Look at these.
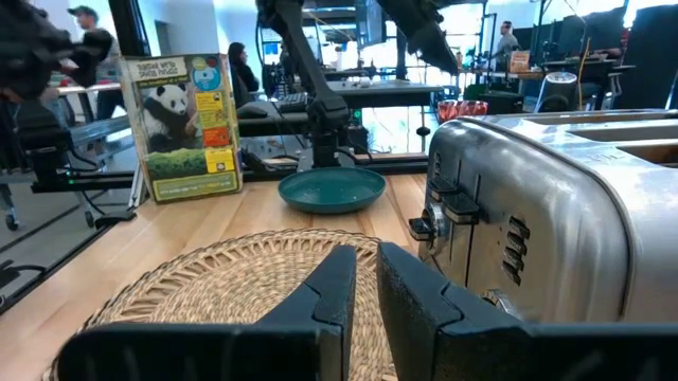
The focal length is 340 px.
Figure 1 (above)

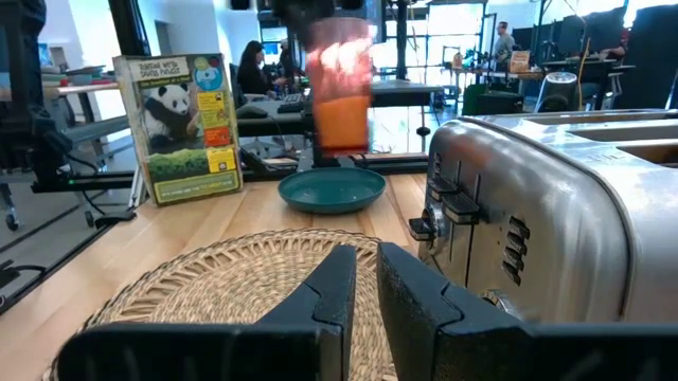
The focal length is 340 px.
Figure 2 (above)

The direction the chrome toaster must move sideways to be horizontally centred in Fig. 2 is left.
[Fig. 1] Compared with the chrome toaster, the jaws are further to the left in the image.
